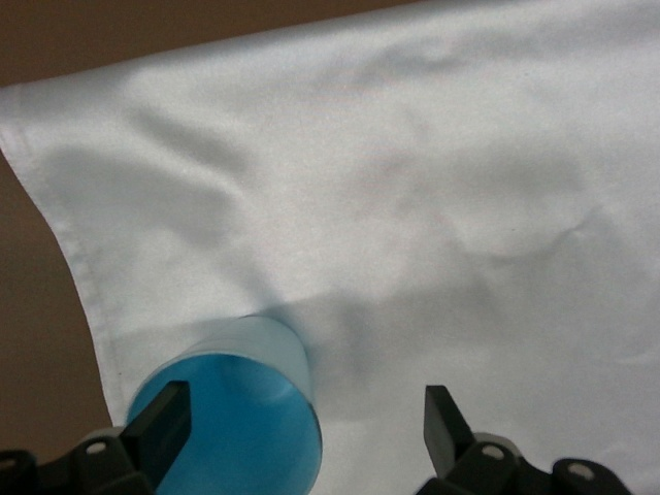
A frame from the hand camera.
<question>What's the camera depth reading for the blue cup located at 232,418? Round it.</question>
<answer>22 centimeters</answer>
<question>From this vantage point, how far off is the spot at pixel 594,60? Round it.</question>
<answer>22 centimeters</answer>
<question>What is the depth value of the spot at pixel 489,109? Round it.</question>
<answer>22 centimeters</answer>
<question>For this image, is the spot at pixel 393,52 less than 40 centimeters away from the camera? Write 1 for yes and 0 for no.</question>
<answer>1</answer>
